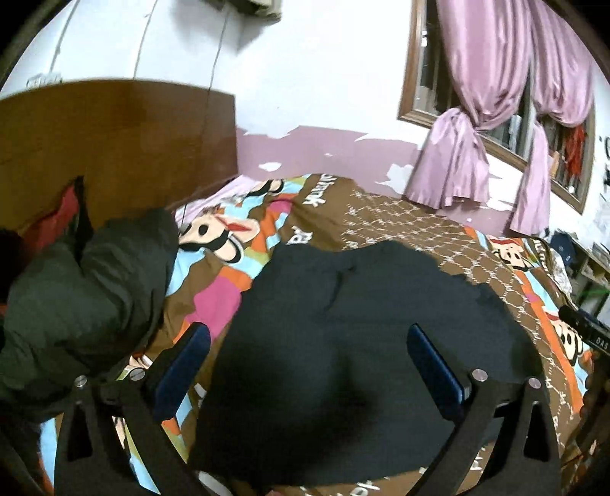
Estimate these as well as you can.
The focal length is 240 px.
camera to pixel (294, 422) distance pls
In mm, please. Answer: Approximately 150 millimetres.
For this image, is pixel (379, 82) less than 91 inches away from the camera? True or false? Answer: True.
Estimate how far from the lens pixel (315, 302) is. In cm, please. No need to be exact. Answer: Approximately 24 centimetres.
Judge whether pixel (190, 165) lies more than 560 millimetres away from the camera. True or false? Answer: True.
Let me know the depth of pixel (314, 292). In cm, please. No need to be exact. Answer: Approximately 26 centimetres.
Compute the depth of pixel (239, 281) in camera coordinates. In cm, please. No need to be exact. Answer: Approximately 54 centimetres.
